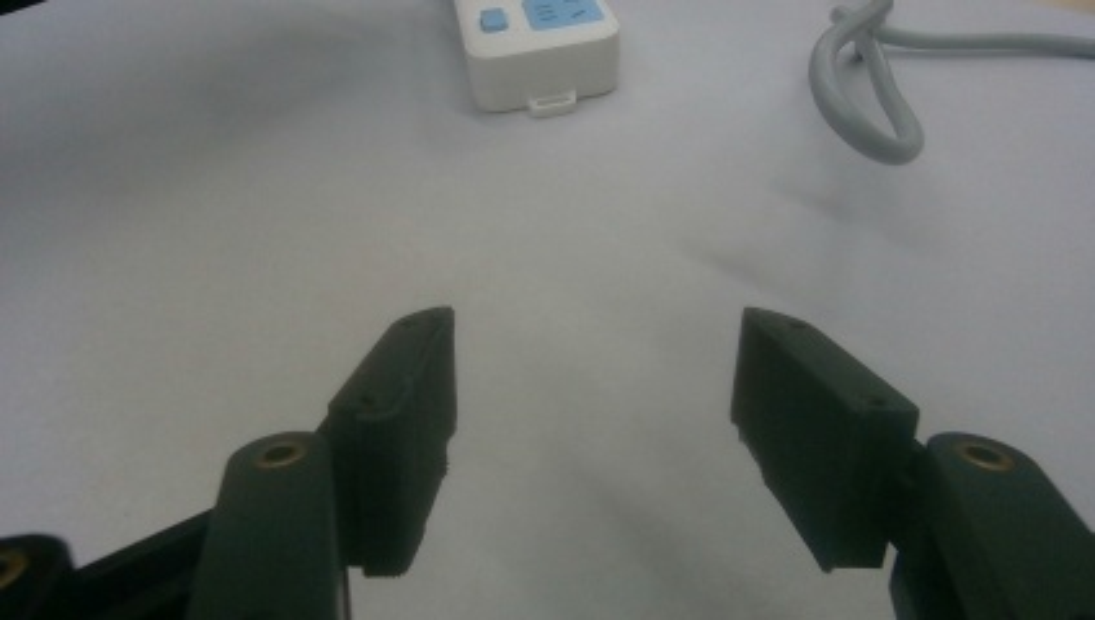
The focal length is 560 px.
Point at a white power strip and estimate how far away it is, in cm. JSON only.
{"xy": [541, 45], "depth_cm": 24.4}
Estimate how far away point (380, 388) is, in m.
0.073
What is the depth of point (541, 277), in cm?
19.9
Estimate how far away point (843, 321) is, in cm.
17.9
